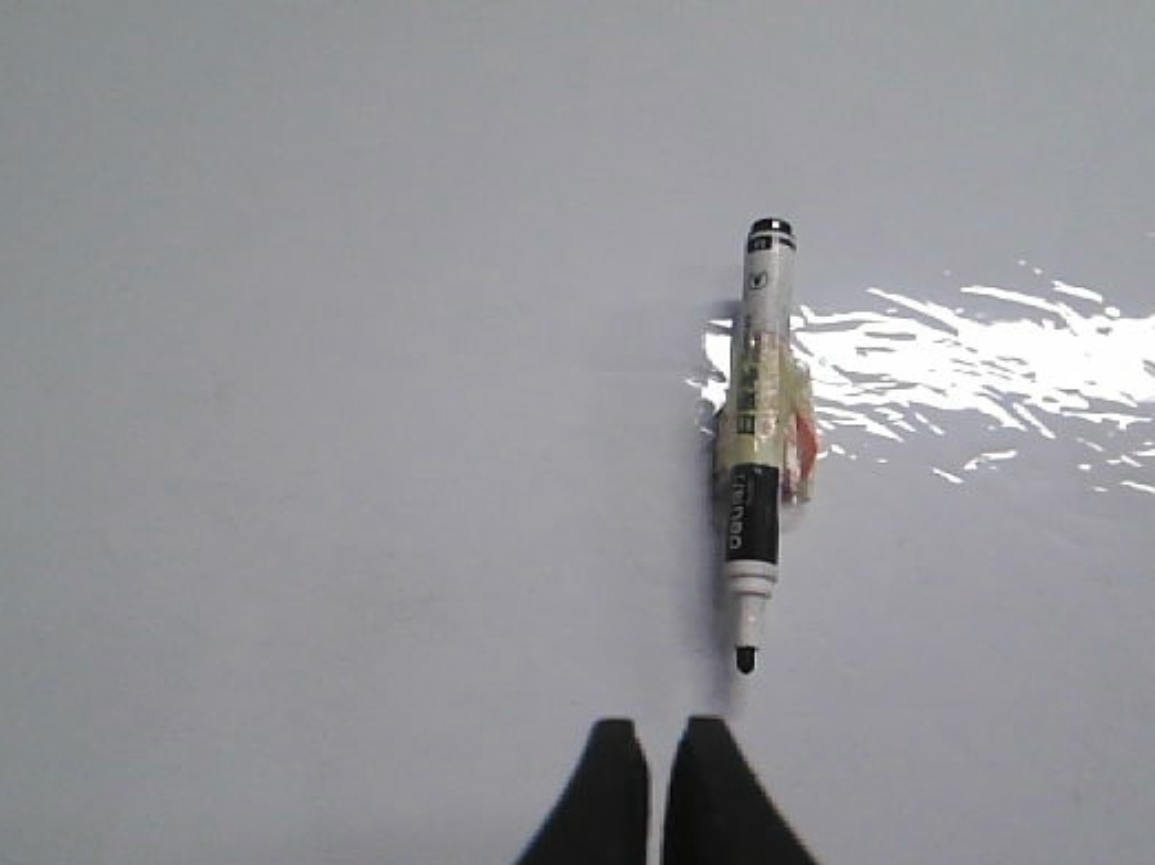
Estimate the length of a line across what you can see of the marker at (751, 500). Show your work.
True span ≈ 13.5 cm
Endpoints: (741, 671), (768, 220)
Span in pixels = √((768 − 741)² + (671 − 220)²) = 452 px
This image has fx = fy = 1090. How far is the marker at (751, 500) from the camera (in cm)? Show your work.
Depth = focal length × true span / span in pixels = 1090 × 13.5 / 452 = 32.6 cm
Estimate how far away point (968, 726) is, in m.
0.307
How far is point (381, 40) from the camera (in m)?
0.383
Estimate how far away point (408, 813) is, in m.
0.290
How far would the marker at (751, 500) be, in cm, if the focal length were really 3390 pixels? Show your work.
Depth = focal length × true span / span in pixels = 3390 × 13.5 / 452 = 101.2 cm
